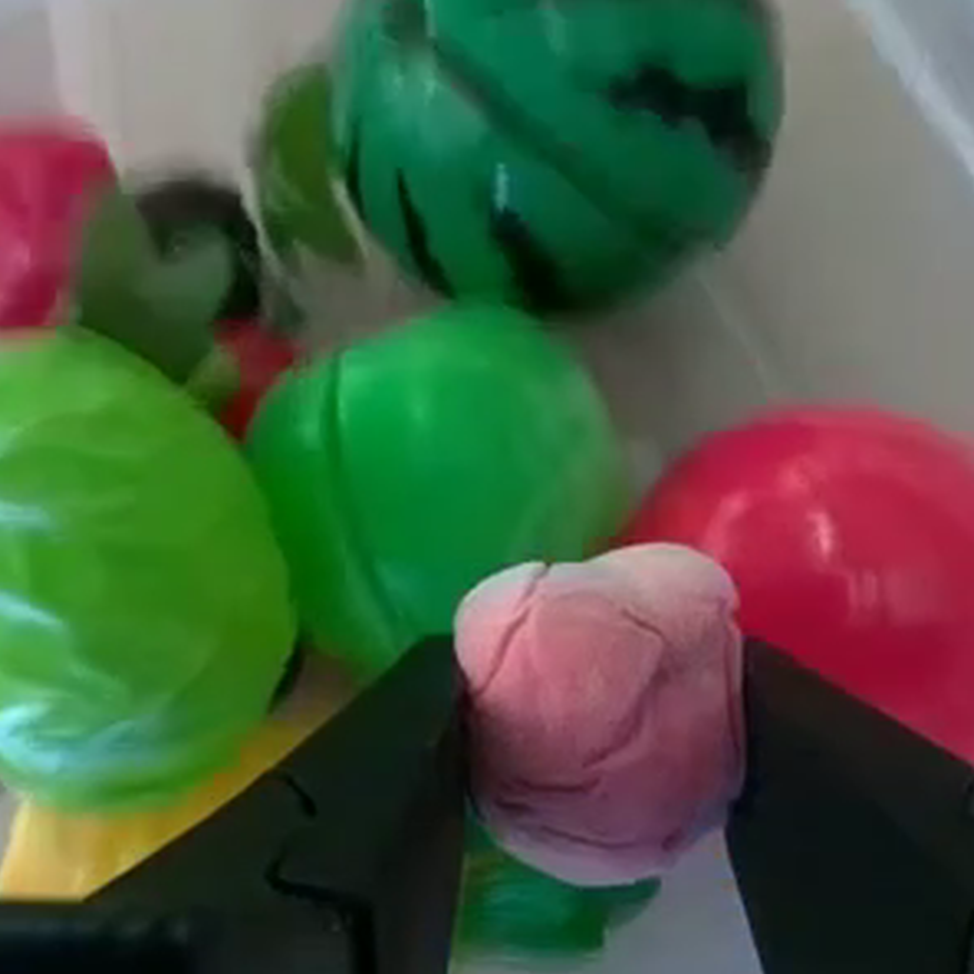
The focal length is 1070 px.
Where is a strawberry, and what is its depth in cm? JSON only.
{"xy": [18, 208], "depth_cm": 12.4}
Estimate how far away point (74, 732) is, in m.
0.10
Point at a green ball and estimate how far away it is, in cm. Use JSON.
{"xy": [426, 468], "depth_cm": 11.5}
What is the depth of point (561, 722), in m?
0.09
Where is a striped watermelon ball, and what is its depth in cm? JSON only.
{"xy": [554, 97], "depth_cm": 12.9}
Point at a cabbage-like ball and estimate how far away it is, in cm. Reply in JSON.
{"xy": [51, 574], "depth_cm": 9.4}
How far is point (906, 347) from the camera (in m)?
0.17
